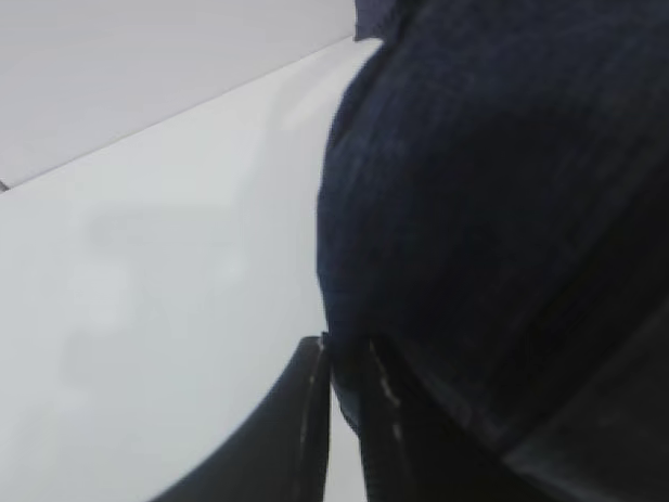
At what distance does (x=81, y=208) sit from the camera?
1.105 ft

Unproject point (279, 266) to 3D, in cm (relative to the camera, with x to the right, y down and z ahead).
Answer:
(-2.8, 0.8, 27.4)

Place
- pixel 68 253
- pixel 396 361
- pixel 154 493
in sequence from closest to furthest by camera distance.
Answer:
pixel 396 361
pixel 154 493
pixel 68 253

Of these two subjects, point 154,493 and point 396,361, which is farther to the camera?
point 154,493

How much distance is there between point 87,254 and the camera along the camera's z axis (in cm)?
31.3

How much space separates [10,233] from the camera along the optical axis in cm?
34.1

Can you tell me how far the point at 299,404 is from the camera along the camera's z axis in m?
0.09

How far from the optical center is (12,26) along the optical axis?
1.022ft

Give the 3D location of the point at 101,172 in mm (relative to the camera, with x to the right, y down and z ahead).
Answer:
(-153, -51, 352)

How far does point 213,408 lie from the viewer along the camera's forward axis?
0.24 meters

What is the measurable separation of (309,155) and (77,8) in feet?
0.54

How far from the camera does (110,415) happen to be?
0.25 meters

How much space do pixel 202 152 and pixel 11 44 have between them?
127 millimetres

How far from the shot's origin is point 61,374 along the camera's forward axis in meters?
0.27

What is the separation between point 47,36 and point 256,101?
13.0 cm

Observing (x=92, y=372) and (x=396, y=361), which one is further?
(x=92, y=372)

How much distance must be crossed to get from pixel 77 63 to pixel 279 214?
0.18 m
